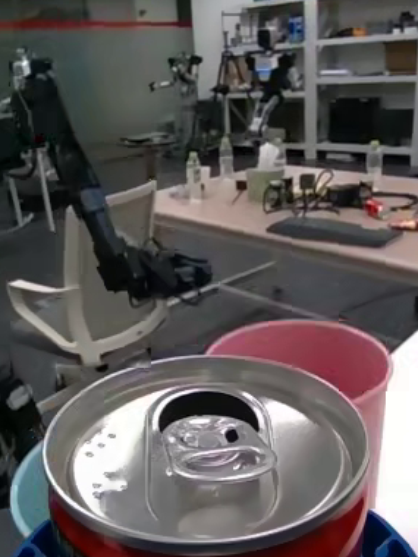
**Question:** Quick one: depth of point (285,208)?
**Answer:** about 227.0 centimetres

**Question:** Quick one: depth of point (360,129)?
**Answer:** about 727.3 centimetres

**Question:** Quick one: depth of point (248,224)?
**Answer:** about 211.0 centimetres

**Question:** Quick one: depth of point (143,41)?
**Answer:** about 770.8 centimetres

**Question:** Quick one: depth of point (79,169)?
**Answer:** about 69.2 centimetres

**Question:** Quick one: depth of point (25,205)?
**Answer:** about 590.0 centimetres

